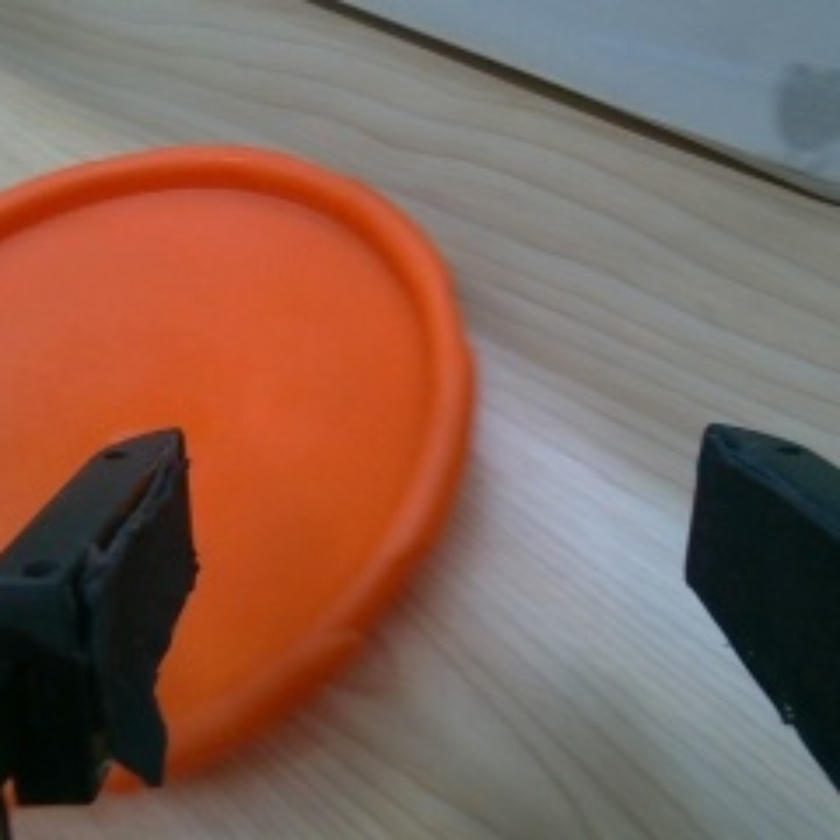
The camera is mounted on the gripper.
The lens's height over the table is 13cm.
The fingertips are 3cm off the table.
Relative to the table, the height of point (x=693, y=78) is 2cm.
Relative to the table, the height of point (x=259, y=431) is 0cm.
